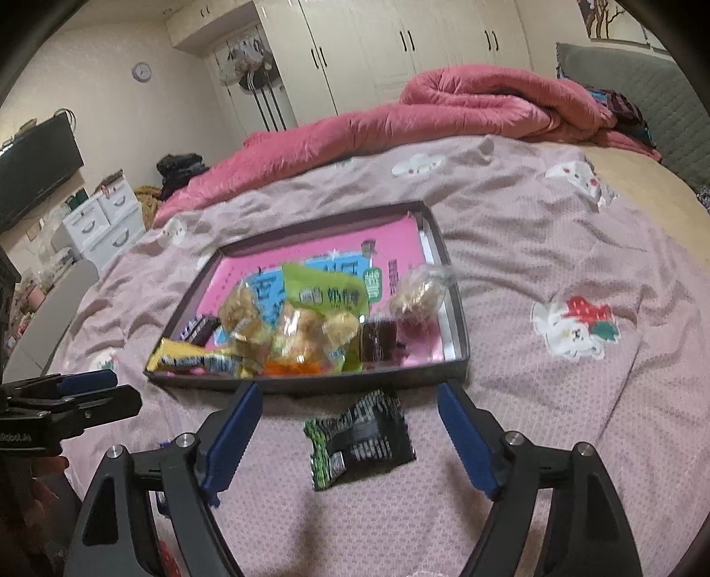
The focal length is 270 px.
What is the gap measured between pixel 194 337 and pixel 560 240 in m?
0.407

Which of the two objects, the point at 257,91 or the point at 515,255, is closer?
the point at 515,255

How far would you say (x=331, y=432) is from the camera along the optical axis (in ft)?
0.514

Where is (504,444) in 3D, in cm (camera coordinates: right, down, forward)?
(4.8, 4.2, 6.8)

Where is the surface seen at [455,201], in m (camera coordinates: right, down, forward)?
(0.132, -0.139, 0.310)

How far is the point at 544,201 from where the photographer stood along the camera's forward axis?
244 mm

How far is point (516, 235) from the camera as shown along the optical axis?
24.0cm

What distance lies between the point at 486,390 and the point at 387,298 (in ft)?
0.403

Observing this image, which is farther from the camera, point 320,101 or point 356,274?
point 320,101

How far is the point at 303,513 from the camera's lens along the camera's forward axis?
0.437ft

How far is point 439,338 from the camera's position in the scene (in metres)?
0.197

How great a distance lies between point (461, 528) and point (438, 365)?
0.099m

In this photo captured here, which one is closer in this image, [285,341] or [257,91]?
[285,341]

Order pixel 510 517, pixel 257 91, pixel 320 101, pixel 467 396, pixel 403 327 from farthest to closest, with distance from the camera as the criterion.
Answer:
1. pixel 257 91
2. pixel 320 101
3. pixel 403 327
4. pixel 467 396
5. pixel 510 517

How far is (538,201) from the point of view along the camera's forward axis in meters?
0.248

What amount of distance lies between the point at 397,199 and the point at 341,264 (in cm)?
13.1

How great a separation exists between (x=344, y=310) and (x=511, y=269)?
161mm

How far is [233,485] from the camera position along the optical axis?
15.6 cm

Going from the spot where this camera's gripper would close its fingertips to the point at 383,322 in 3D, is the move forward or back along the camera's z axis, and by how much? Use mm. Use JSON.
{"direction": "forward", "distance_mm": 51}

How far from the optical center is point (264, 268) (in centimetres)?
34.0

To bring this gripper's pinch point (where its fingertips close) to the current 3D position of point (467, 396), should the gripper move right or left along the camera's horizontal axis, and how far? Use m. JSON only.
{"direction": "right", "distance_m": 0.044}

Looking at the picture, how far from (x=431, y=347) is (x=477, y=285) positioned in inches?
3.15

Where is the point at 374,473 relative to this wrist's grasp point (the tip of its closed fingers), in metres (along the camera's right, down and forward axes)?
(0.013, 0.062, 0.015)

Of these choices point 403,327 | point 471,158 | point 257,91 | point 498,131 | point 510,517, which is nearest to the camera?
point 510,517

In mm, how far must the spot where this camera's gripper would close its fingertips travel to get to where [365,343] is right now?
54

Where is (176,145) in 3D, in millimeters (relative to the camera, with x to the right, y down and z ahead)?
(-1632, -1540, 1802)

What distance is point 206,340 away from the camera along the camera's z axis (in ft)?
0.882
